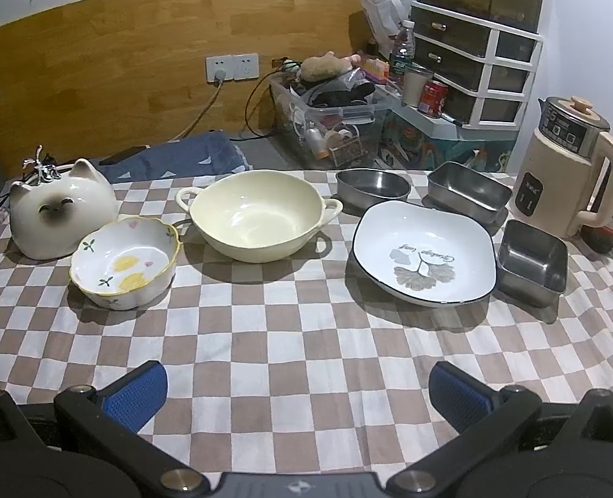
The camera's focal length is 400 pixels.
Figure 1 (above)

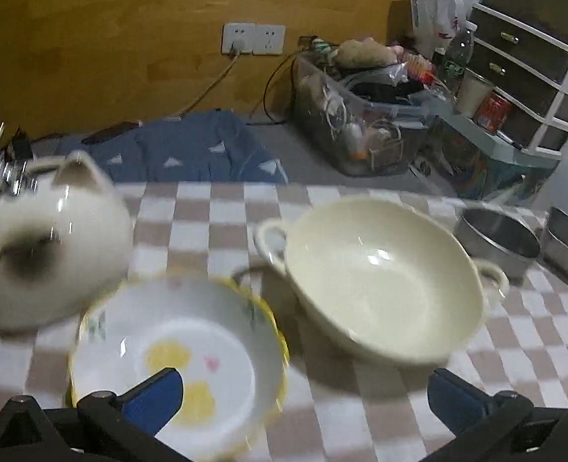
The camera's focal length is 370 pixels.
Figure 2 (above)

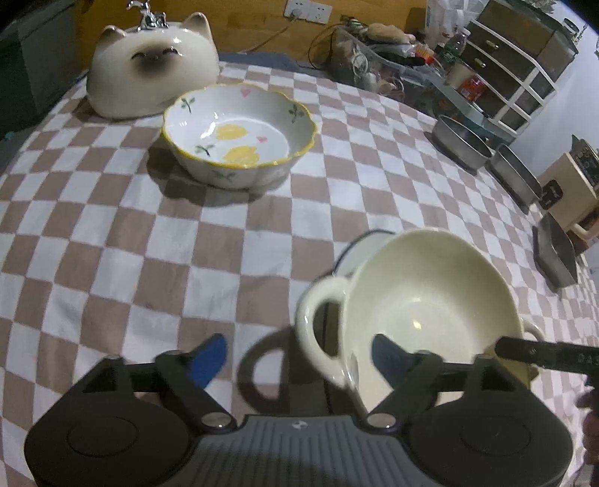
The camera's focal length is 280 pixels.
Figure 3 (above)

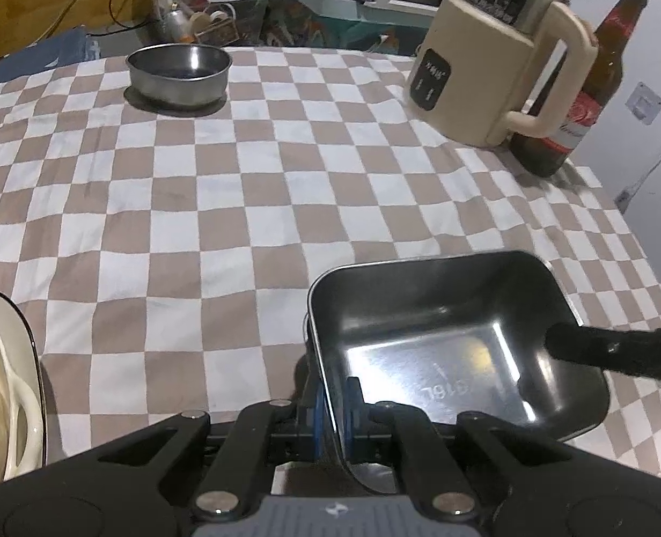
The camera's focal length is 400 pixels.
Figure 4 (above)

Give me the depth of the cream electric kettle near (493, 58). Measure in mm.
roughly 348 millimeters

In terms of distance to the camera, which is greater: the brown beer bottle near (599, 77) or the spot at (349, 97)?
the spot at (349, 97)

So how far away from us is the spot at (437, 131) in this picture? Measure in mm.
roughly 433 millimeters

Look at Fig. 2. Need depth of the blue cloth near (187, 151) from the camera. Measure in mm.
roughly 799 millimeters

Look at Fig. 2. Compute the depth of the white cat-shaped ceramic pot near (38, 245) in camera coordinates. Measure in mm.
roughly 227 millimeters

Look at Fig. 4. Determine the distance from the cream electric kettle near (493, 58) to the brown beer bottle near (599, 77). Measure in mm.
roughly 120 millimeters

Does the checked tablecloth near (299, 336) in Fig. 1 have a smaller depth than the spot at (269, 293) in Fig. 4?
no

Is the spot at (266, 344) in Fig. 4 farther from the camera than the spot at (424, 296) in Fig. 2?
no

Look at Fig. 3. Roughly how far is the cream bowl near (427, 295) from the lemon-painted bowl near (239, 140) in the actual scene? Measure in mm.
roughly 232 millimeters

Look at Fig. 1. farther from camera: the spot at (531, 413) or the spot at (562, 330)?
the spot at (562, 330)

